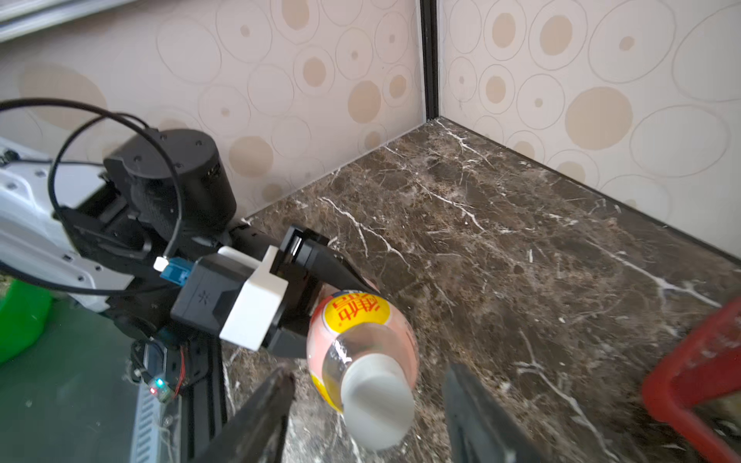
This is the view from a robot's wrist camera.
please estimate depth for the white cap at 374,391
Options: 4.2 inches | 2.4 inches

4.2 inches

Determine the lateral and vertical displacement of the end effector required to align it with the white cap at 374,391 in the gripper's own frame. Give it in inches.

right by 0.1 inches and down by 0.6 inches

